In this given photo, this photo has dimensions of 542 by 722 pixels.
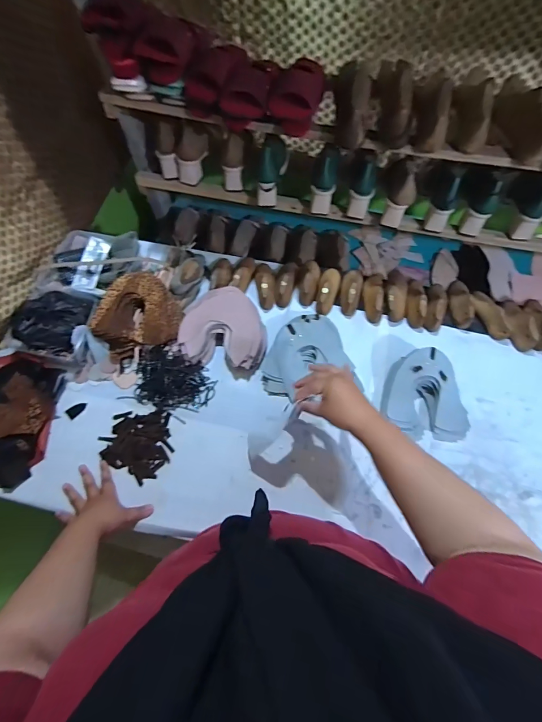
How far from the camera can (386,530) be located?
65.2 centimetres

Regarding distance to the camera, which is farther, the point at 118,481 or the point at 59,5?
the point at 59,5

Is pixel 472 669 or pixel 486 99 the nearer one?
pixel 472 669

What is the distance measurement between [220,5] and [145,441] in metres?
1.057

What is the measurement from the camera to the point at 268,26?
88.1cm

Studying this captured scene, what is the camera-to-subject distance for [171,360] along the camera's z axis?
80.4 centimetres

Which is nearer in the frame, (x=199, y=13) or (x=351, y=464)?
(x=351, y=464)

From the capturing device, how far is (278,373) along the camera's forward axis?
796 millimetres

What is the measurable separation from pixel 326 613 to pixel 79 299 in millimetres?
832

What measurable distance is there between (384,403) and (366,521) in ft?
0.788

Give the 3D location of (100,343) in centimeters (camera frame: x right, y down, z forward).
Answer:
(-38.2, -4.0, 79.9)

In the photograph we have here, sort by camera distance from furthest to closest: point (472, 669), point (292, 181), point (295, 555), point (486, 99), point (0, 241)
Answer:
point (292, 181) > point (0, 241) > point (486, 99) > point (295, 555) > point (472, 669)

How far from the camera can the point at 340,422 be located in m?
0.534

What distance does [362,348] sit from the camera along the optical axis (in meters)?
0.837

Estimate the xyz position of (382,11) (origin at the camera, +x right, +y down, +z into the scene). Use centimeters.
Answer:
(25.7, -80.6, 80.9)

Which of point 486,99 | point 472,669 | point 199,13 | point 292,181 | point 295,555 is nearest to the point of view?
point 472,669

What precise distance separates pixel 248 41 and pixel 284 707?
49.10 inches

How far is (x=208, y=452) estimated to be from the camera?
2.415 feet

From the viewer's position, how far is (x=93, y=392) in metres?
0.792

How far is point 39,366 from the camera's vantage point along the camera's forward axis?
31.13 inches

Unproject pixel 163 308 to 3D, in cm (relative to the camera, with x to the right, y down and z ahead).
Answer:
(-24.1, -11.9, 79.9)

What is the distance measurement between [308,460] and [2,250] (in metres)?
0.803

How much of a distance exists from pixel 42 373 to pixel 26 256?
0.989ft
